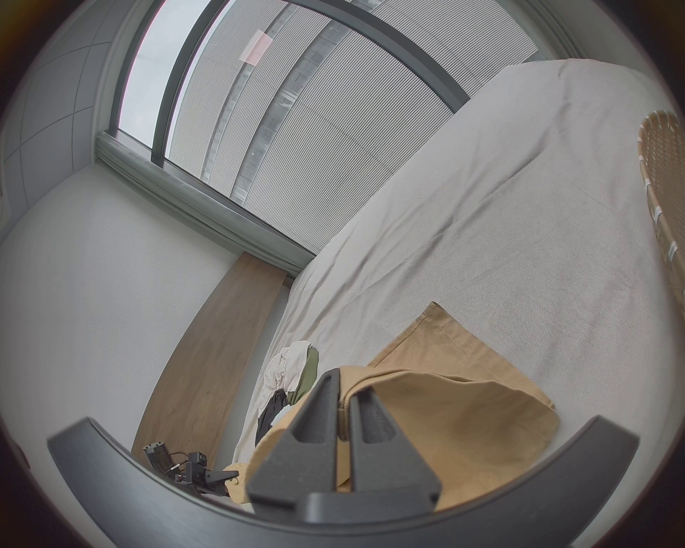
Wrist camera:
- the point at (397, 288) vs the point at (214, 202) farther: the point at (214, 202)
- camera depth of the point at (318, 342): 56 cm
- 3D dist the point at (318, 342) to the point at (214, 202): 119 cm
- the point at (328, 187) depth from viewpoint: 107 cm
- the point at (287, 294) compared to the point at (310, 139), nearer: the point at (310, 139)
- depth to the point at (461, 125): 49 cm
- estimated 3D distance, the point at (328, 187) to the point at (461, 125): 79 cm
